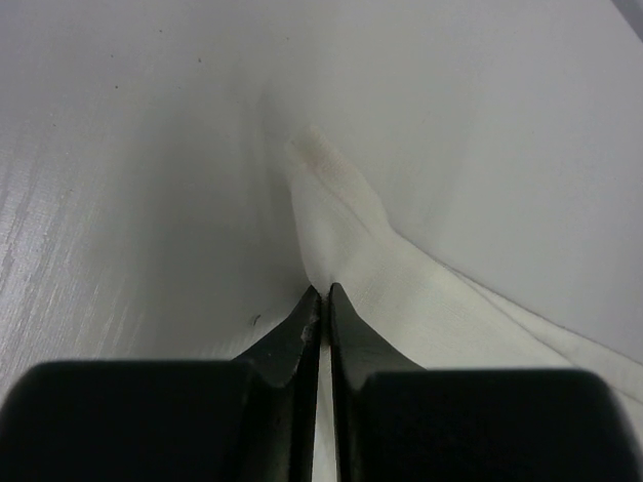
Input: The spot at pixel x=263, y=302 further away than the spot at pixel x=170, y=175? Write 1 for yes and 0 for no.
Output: 1
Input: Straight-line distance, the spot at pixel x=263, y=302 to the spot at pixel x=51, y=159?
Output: 77 millimetres
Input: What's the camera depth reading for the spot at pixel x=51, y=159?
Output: 108 millimetres
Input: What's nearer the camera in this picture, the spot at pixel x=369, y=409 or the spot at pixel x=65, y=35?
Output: the spot at pixel x=369, y=409
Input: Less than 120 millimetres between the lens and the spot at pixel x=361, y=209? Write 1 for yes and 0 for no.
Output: 0
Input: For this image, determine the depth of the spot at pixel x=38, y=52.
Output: 103 millimetres
